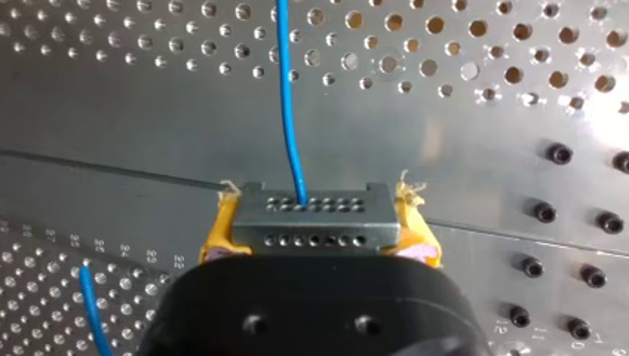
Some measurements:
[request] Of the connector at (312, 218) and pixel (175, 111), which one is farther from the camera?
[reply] pixel (175, 111)
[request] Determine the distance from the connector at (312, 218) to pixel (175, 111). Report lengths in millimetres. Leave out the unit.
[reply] 176
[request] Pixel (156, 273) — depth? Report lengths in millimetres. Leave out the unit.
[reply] 299
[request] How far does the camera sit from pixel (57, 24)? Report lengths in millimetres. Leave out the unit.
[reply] 269
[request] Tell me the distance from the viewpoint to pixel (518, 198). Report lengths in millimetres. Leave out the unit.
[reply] 229
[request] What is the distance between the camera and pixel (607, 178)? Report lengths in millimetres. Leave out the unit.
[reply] 216
